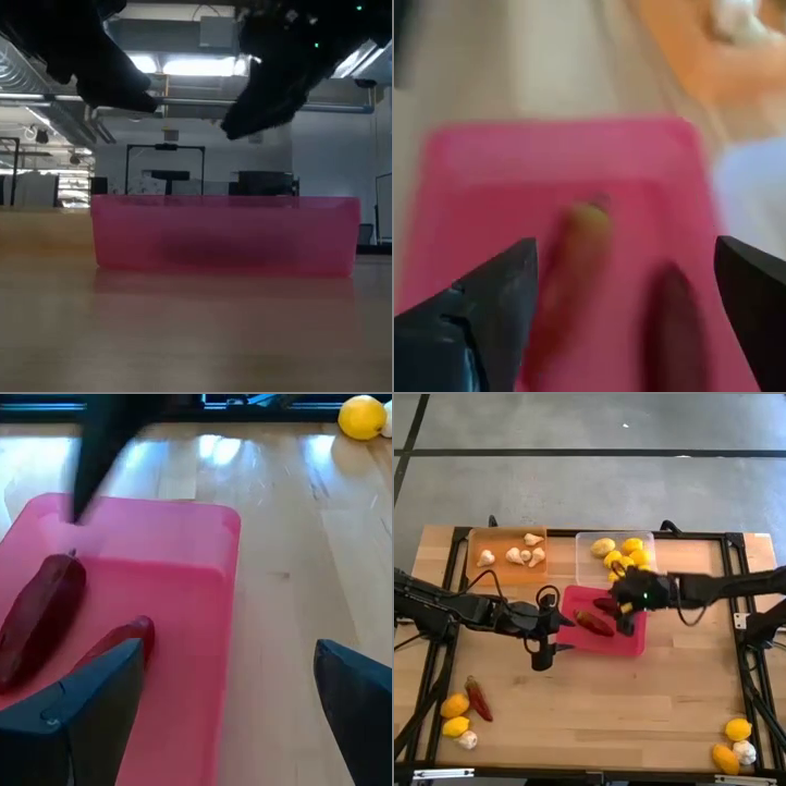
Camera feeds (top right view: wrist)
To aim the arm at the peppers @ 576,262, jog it 2.0 cm to the left and 6.4 cm down.
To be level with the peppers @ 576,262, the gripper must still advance 10.2 cm.
